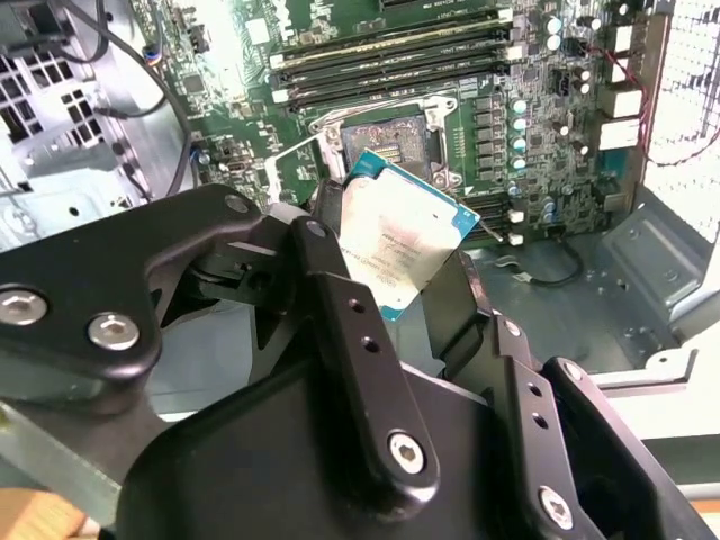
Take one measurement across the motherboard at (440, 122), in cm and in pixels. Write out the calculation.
Real size ~ 29.6 cm
Opposite edges: (191, 122), (637, 122)
Apparent size = 637 - 191 = 446 px
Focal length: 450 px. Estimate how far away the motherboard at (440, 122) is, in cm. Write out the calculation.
Distance = focal length * real size / apparent size = 450 * 29.6 / 446 = 29.9 cm
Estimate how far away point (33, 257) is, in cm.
7.0
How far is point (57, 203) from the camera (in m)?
0.27
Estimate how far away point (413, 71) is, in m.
0.29
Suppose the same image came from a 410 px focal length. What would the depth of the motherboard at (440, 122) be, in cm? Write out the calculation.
Distance = focal length * real size / apparent size = 410 * 29.6 / 446 = 27.2 cm
